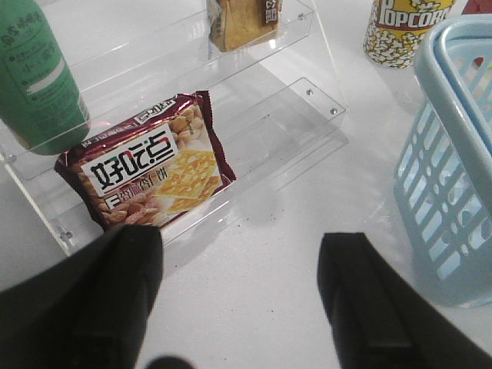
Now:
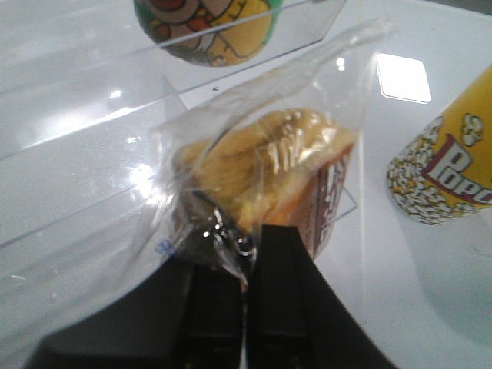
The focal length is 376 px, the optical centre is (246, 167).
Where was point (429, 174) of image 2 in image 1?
[379, 22]
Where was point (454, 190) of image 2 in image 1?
[395, 24]
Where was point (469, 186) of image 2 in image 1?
[401, 16]
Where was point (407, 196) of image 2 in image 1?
[375, 48]
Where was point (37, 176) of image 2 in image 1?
[142, 73]
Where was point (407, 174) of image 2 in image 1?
[370, 33]
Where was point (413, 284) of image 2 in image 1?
[387, 99]
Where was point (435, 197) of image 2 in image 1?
[388, 38]
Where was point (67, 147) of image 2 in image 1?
[155, 59]
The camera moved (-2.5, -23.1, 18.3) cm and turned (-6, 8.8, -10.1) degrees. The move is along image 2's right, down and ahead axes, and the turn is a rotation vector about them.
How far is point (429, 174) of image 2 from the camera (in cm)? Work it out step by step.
In image 1: (379, 22)
Lens distortion: small
Without the rotation = (379, 22) rotated by (6, -8.8, 10.1) degrees = (348, 4)
Shift in y = 4 − 174 = -170 px
Pixels from centre = 4 − 167 = -163 px
Depth = (focal length × move down − pixels from centre × move ahead) / shift = (376 × (-23.1) − (-163) × 18.3) / (-170) = (-8685.6 − (-2982.9)) / (-170) = -5702.7 / (-170) = 33.5 cm
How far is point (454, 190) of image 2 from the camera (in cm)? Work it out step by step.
In image 1: (395, 24)
Lens distortion: small
Without the rotation = (395, 24) rotated by (6, -8.8, 10.1) degrees = (362, 10)
Shift in y = 10 − 190 = -180 px
Pixels from centre = 10 − 167 = -157 px
Depth = (focal length × move down − pixels from centre × move ahead) / shift = (376 × (-23.1) − (-157) × 18.3) / (-180) = (-8685.6 − (-2873.1)) / (-180) = -5812.5 / (-180) = 32.3 cm
